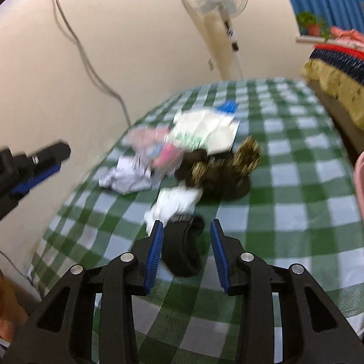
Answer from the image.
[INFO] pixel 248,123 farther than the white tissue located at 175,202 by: 8.8 cm
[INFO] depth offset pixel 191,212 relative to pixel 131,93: -25.7 cm
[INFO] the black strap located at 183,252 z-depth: 12.6 cm
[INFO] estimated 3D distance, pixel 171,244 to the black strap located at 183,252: 1.3 cm
